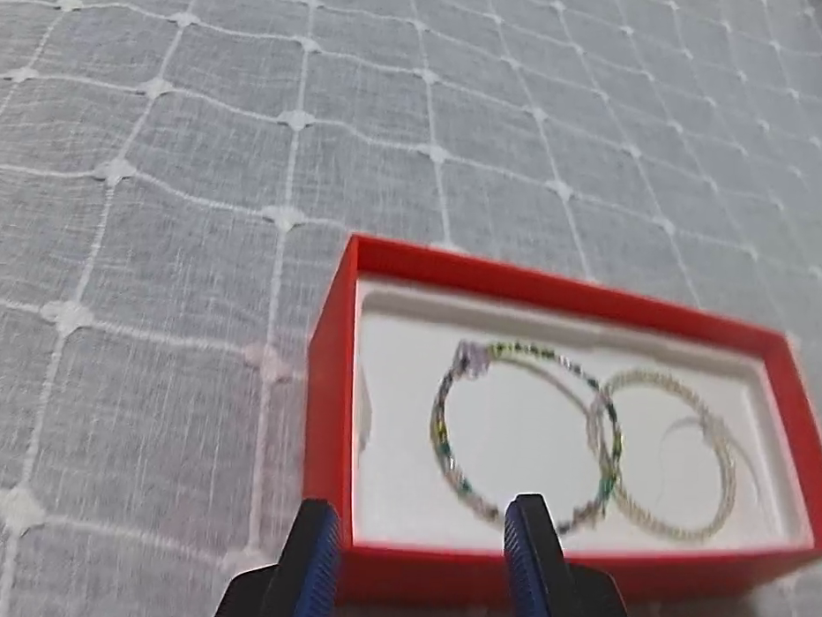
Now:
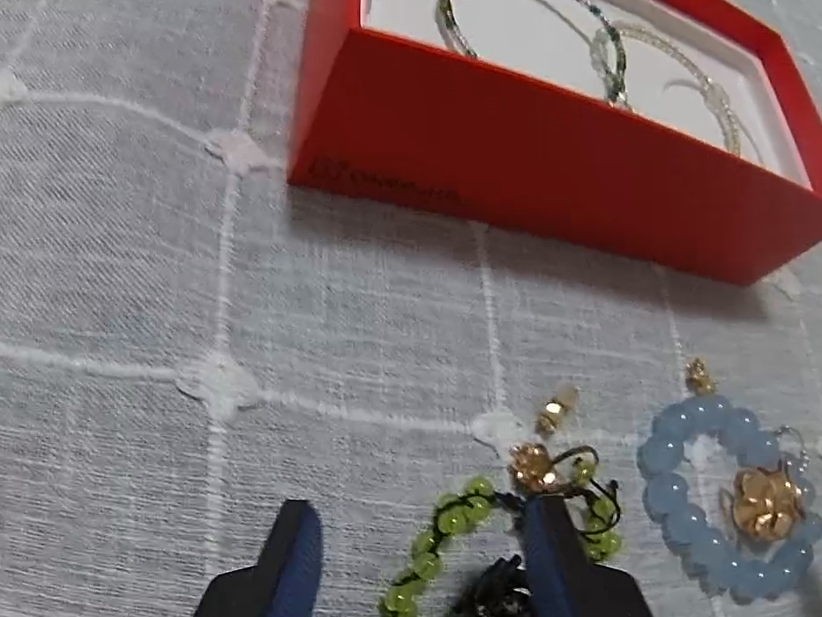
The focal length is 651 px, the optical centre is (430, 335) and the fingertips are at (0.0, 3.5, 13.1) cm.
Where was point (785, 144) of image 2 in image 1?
[782, 465]
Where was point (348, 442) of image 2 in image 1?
out of view
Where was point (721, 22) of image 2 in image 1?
[723, 337]
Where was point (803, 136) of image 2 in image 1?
[802, 457]
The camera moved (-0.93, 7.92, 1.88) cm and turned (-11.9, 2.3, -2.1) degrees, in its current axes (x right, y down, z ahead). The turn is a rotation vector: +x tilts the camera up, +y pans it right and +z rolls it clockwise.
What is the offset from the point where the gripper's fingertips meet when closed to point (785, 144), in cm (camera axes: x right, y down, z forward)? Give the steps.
Same point in image 1: (782, 465)
Lens distortion: too large to triangulate
Depth by eye ≈ 21.3 cm
Right of the camera ≈ 13.5 cm
Down from the camera ≈ -7.3 cm
Offset = (right, down, depth) − fingertips = (13.5, -7.3, 21.3) − (0.0, 3.5, 13.1) = (13.5, -10.8, 8.2) cm
Between the fingers? no
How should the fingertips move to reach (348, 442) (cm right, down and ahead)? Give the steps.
Same point in image 1: out of view, so can't triangulate
Depth by eye ≈ 14.3 cm
Right of the camera = (x − centre x) × depth ÷ focal length = (348 − 430) × 14.3 ÷ 651 = -1.8 cm
Down from the camera = (y − centre y) × depth ÷ focal length = (442 − 335) × 14.3 ÷ 651 = 2.4 cm
Offset = (right, down, depth) − fingertips = (-1.8, 2.4, 14.3) − (0.0, 3.5, 13.1) = (-1.8, -1.1, 1.2) cm
Between the fingers? no
